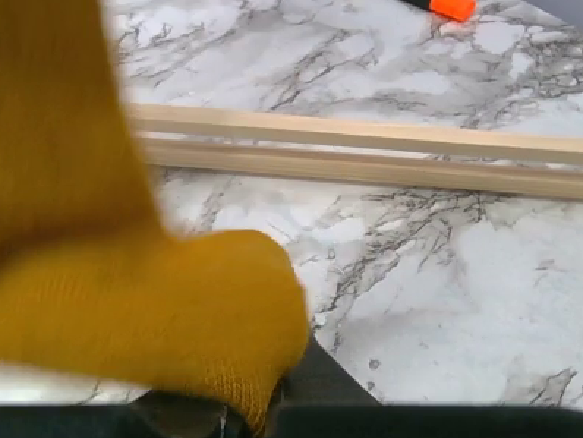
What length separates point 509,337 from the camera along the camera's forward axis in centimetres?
30.0

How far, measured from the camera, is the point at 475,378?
0.934 ft

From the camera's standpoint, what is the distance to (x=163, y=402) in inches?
3.11

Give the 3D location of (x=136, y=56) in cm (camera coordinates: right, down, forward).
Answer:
(-12.5, -13.2, 47.0)

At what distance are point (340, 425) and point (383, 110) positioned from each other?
41.0 cm

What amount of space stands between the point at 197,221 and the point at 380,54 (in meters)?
0.227

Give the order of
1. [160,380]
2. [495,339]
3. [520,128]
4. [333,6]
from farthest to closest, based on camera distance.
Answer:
[333,6]
[520,128]
[495,339]
[160,380]

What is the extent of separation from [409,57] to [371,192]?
0.162 metres

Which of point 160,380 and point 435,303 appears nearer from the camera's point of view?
point 160,380

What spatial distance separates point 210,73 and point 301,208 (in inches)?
6.24

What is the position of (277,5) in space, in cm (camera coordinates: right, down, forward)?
(-1.3, -19.5, 52.8)

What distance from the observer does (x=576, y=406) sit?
27.5cm

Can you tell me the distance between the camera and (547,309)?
31.2 centimetres

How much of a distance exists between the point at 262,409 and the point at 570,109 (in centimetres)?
42.9

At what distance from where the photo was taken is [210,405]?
78 mm

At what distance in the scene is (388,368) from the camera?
28.8 centimetres

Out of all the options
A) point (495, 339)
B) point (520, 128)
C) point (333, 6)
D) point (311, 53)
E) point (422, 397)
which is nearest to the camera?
point (422, 397)

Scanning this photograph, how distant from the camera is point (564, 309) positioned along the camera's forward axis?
312mm

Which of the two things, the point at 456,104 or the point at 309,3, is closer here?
the point at 456,104

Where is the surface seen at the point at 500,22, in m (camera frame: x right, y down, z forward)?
(0.187, -0.176, 0.513)

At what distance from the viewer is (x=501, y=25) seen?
1.671ft

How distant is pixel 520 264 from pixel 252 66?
0.843 ft

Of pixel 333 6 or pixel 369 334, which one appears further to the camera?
pixel 333 6
